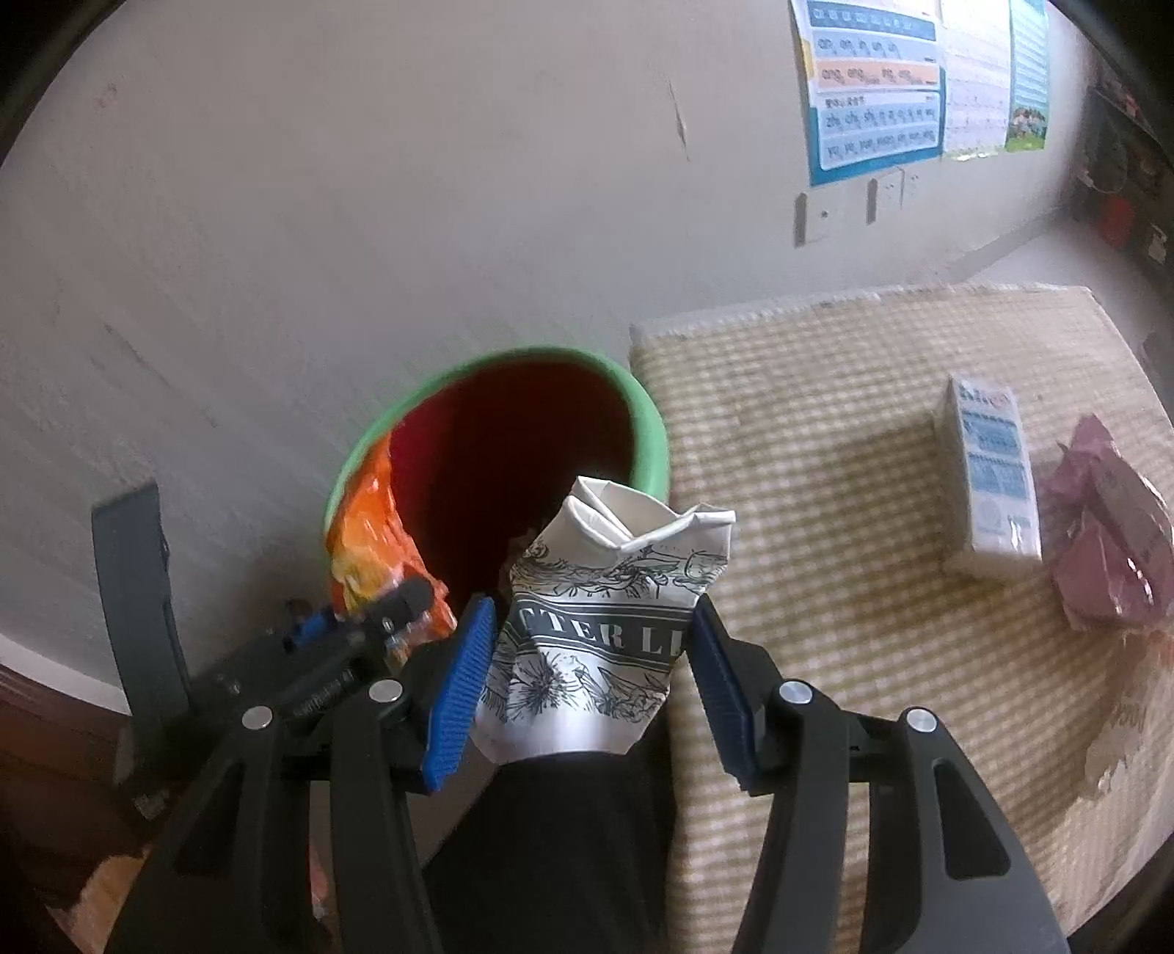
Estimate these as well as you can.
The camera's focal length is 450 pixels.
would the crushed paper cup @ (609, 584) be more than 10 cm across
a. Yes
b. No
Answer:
b
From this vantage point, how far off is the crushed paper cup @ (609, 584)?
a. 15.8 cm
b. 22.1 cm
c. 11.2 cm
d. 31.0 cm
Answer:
c
